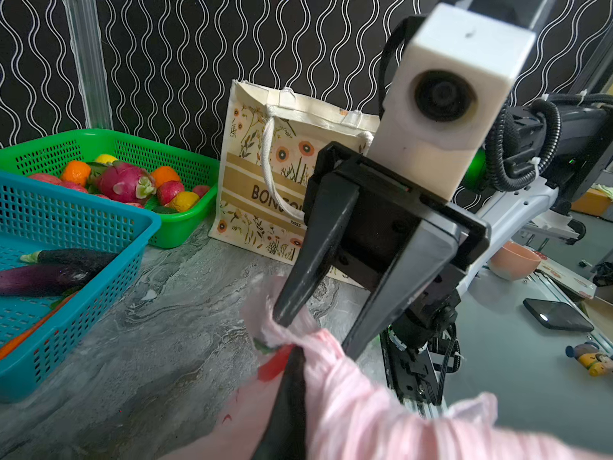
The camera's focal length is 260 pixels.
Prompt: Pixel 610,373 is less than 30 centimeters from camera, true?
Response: no

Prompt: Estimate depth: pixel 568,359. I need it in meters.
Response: Roughly 0.530 meters.

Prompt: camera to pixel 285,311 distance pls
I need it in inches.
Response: 4.2 inches from the camera.

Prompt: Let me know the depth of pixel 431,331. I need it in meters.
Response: About 0.400 meters from the camera.

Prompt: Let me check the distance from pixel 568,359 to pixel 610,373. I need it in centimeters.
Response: About 8.2 centimeters apart.

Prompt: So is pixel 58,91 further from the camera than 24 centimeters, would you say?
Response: yes

